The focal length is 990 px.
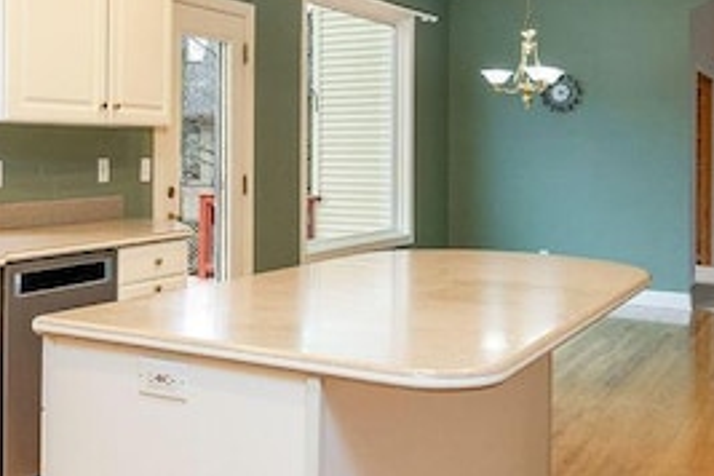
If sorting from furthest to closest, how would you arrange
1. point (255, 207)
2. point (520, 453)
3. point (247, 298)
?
point (255, 207) → point (520, 453) → point (247, 298)

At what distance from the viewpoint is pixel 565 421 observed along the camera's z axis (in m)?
4.54

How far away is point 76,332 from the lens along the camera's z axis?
1788mm

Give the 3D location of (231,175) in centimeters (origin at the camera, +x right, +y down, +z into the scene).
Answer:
(-67, -34, 520)

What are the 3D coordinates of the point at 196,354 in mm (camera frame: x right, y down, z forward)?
(-276, 198, 1677)

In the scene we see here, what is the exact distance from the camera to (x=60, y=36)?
11.5ft

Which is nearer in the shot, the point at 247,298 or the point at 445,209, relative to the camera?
the point at 247,298

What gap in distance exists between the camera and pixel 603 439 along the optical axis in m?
4.26

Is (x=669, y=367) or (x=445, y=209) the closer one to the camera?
(x=669, y=367)

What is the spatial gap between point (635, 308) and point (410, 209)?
5.97ft

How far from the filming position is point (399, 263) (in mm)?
2875

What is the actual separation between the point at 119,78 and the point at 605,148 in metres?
4.75

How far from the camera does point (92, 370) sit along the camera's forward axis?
5.93 feet

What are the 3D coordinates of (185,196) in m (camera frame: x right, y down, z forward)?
(-0.87, -0.21, 4.94)

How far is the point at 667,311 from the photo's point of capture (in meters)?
7.44

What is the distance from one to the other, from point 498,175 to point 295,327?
6.31m

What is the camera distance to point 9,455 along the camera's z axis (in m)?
3.08

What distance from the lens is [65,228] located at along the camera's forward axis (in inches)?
151

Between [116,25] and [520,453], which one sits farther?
[116,25]

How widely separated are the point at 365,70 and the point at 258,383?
560cm

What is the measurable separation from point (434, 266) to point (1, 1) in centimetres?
175

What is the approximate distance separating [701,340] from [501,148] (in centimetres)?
221

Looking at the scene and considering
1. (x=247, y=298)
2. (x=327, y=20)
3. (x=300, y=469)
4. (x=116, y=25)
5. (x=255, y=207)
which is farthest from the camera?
(x=327, y=20)
